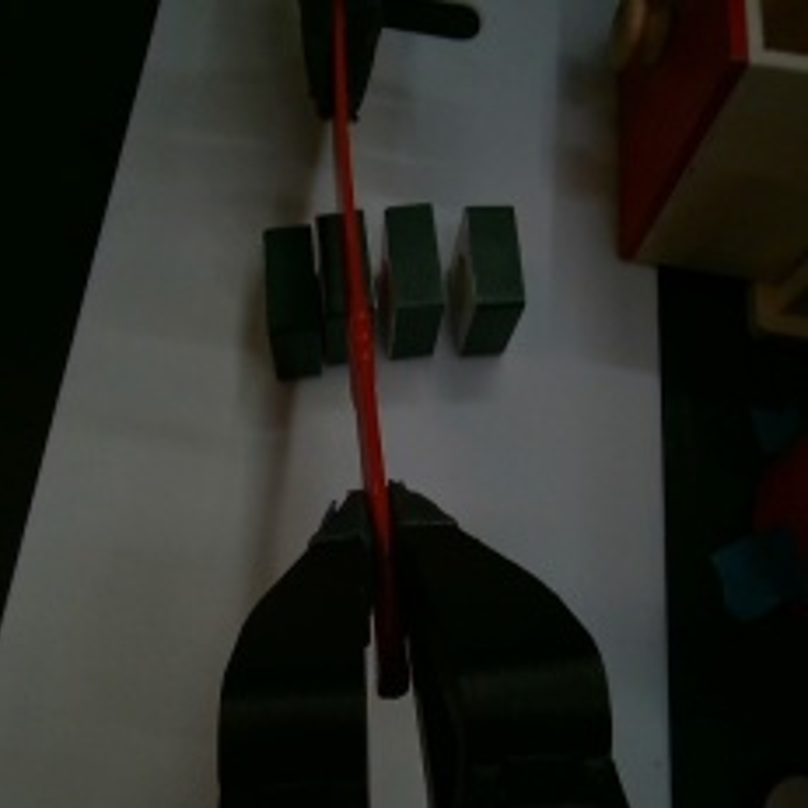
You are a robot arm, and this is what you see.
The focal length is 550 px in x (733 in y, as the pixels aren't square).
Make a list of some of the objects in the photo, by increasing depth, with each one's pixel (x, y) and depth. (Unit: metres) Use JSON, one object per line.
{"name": "red wooden box", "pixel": [715, 127], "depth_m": 0.210}
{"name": "dark green block", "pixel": [292, 288], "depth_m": 0.223}
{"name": "dark green block", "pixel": [487, 288], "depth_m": 0.226}
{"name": "dark green block", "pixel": [410, 278], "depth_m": 0.227}
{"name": "dark green block", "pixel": [330, 225], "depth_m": 0.230}
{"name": "blue block", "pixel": [764, 571], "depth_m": 0.240}
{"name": "blue block", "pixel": [774, 431], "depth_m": 0.258}

